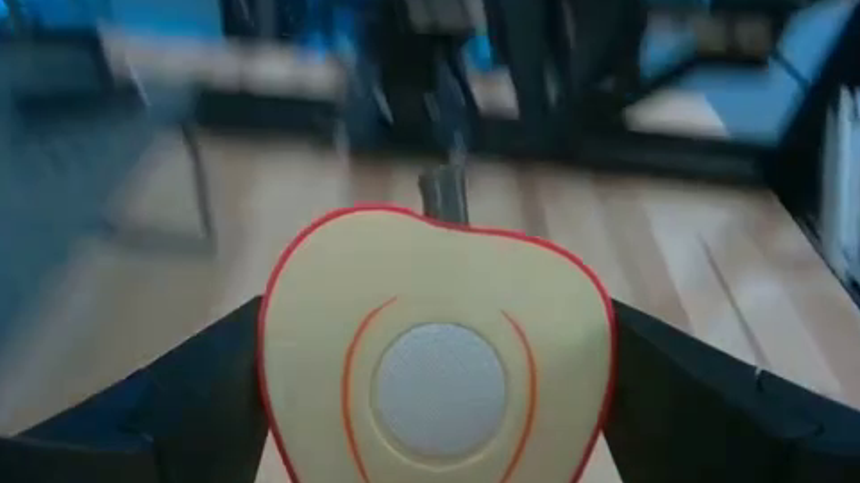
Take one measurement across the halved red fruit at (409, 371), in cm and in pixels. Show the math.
True span ≈ 5.4 cm
Opposite edges: (261, 371), (610, 371)
Span in pixels = 610 - 261 = 349 px
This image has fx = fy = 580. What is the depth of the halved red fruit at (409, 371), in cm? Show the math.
Distance from the camera = focal length × true span / span in pixels = 580 × 5.4 / 349 = 9.0 cm
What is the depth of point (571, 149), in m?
0.548
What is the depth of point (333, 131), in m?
0.545
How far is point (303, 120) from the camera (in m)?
0.557
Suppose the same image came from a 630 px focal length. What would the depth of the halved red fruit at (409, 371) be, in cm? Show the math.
Distance from the camera = focal length × true span / span in pixels = 630 × 5.4 / 349 = 9.7 cm
